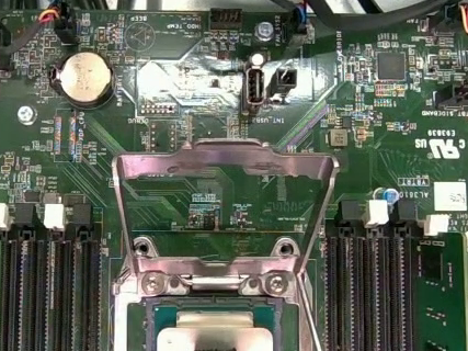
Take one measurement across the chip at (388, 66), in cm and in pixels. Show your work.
Real span ≈ 1.2 cm
Opposite edges: (377, 66), (406, 66)
Span in pixels = 406 - 377 = 29 px
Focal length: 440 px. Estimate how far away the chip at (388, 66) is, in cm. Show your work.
Distance = focal length × real span / span in pixels = 440 × 1.2 / 29 = 18.2 cm
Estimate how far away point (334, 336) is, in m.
0.165
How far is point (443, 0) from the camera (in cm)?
16.7
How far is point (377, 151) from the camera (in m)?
0.173
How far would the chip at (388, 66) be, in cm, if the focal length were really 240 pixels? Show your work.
Distance = focal length × real span / span in pixels = 240 × 1.2 / 29 = 9.9 cm
